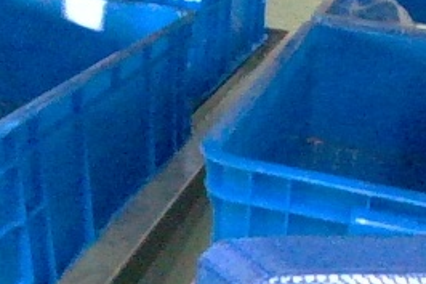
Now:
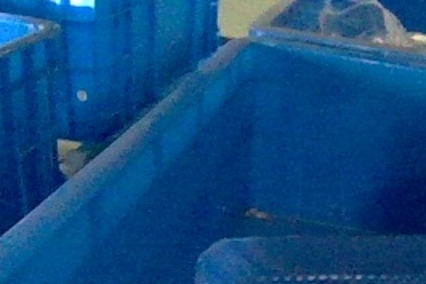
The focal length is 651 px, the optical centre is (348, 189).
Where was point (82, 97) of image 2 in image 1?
[188, 66]
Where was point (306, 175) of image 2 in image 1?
[348, 114]
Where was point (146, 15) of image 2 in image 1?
[225, 8]
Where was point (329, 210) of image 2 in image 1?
[363, 138]
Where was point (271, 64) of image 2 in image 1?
[327, 39]
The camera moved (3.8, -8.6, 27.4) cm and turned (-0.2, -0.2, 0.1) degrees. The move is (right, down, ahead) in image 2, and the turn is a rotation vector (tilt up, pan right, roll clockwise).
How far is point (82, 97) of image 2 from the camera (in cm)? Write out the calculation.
In image 1: (188, 66)
Lens distortion: small
With the camera's turn undone = (188, 66) rotated by (0.2, 0.2, -0.1) degrees = (190, 64)
Parallax in x = 190 - 82 = 108 px
Pixels from centre = 190 - 348 = -158 px
Depth = (focal length * move right - pixels from centre * move ahead) / parallax = (651 * 3.8 - (-158) * 27.4) / 108 = (2473.8 - (-4329.2)) / 108 = 6803 / 108 = 63.0 cm
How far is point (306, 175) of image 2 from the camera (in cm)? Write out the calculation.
In image 1: (348, 114)
Lens distortion: small
With the camera's turn undone = (348, 114) rotated by (0.2, 0.2, -0.1) degrees = (350, 112)
Parallax in y = 112 - 175 = -63 px
Pixels from centre = 112 - 189 = -77 px
Depth = (focal length * move down - pixels from centre * move ahead) / parallax = (651 * (-8.6) - (-77) * 27.4) / (-63) = (-5598.6 - (-2109.8)) / (-63) = -3488.8 / (-63) = 55.4 cm
